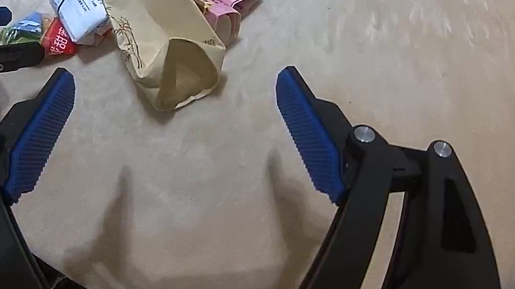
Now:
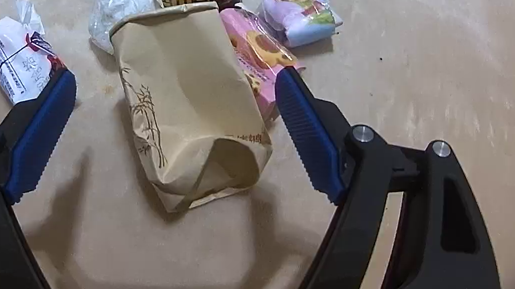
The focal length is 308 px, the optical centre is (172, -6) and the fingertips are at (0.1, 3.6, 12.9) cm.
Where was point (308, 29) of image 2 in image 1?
out of view
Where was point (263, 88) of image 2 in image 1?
[213, 7]
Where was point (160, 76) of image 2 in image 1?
[133, 9]
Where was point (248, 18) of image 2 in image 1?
out of view
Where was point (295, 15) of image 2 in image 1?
out of view
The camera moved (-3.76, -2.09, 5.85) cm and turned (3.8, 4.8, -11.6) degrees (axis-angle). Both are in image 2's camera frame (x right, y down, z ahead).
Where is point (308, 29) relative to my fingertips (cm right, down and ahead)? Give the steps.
In image 1: out of view, so can't triangulate
Depth by eye ≈ 18.7 cm
Right of the camera ≈ 8.9 cm
Down from the camera ≈ 2.3 cm
From the fingertips = (right, down, depth) - fingertips = (8.9, 2.3, 18.7) - (0.1, 3.6, 12.9) = (8.8, -1.3, 5.8) cm
Between the fingers? no
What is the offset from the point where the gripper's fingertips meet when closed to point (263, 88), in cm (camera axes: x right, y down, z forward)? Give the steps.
In image 1: (213, 7)
Lens distortion: small
With the camera's turn undone = (213, 7) rotated by (-3.8, -4.8, 11.6) degrees = (182, 33)
Shift in x = 182 - 263 = -81 px
Pixels from centre = 182 - 172 = 10 px
Depth = (focal length × move right - pixels from centre × move ahead) / shift = (308 × (-3.76) - 10 × 5.85) / (-81) = (-1158.08 - 58.5) / (-81) = -1216.58 / (-81) = 15.0 cm
Right of the camera ≈ 4.7 cm
Down from the camera ≈ 4.9 cm
From the fingertips = (right, down, depth) - fingertips = (4.7, 4.9, 15.0) - (0.1, 3.6, 12.9) = (4.6, 1.3, 2.1) cm
Between the fingers? no
